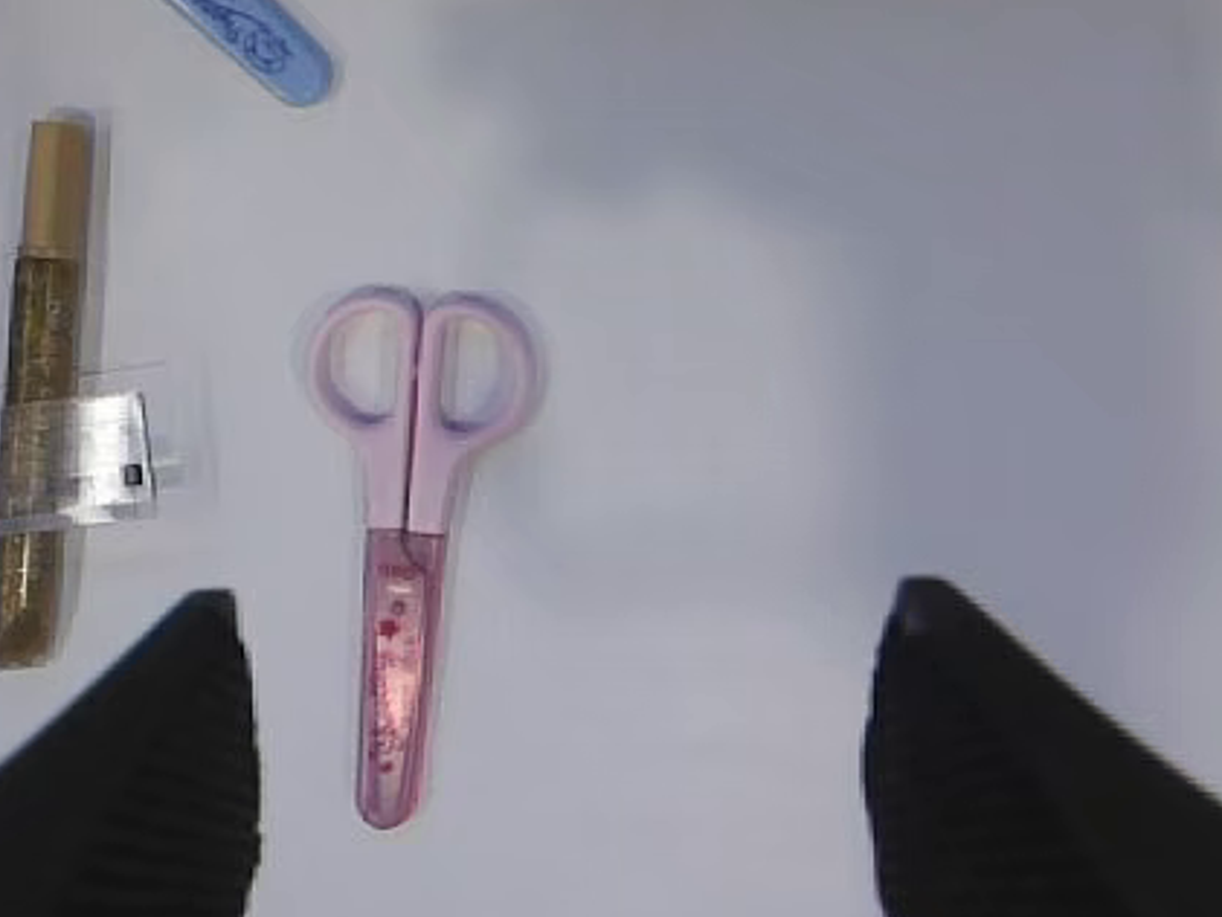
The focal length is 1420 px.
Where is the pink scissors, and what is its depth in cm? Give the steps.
Position in the image: (416, 451)
Endpoints: (423, 309), (423, 782)
Apparent size = 782 − 309 = 473 px
Real size ≈ 11.1 cm
Depth = focal length × real size ÷ apparent size = 1420 × 11.1 ÷ 473 = 33.3 cm
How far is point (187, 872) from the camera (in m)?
0.100
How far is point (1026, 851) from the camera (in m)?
0.086
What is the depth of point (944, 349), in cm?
31.5
